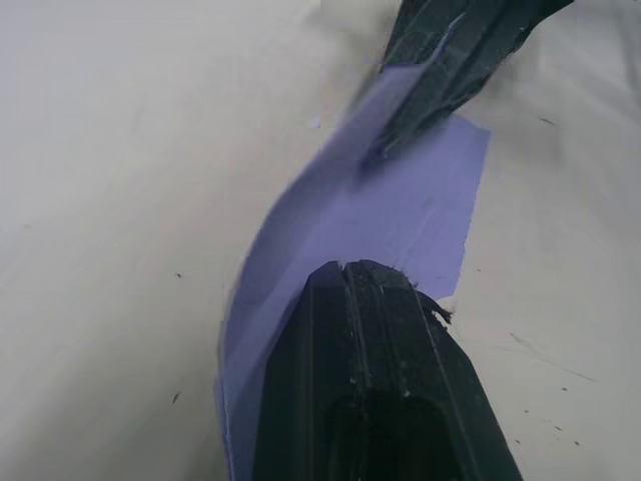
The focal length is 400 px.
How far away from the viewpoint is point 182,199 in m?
0.103

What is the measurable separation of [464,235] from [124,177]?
0.096 m

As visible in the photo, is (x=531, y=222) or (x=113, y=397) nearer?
(x=113, y=397)

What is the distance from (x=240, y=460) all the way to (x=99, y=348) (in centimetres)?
3.8

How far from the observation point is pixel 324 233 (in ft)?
0.342

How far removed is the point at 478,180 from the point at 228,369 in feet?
0.304

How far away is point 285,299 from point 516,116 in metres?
0.113

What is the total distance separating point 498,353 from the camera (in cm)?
9.8

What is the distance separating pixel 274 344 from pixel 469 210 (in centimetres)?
7.3

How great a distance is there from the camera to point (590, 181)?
13.7 centimetres

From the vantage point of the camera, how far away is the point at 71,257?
0.092 metres

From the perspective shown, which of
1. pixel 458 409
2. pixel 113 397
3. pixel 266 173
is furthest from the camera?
pixel 266 173

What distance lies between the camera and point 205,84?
0.414 feet

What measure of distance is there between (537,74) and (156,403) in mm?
178

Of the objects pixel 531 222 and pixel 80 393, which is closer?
pixel 80 393

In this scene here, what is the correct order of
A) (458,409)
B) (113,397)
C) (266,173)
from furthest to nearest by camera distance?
(266,173), (113,397), (458,409)

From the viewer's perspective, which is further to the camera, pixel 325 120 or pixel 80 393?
pixel 325 120

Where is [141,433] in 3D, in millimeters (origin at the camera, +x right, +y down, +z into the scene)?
(-35, 38, 77)

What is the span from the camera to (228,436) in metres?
0.074

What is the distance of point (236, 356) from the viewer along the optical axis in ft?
0.266

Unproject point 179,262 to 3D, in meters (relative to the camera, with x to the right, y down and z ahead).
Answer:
(-0.034, 0.005, 0.094)

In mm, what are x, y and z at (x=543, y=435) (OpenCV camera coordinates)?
(51, 45, 90)

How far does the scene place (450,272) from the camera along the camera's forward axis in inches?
4.24
